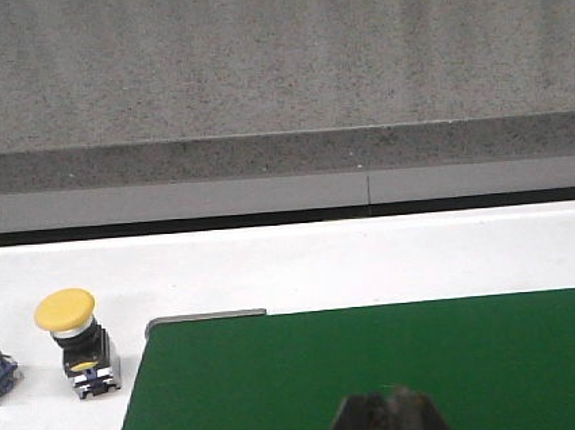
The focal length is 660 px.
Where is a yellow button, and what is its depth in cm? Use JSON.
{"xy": [66, 308], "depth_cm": 44.1}
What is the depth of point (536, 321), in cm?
41.7
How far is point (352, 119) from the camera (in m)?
0.573
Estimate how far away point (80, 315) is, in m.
0.438
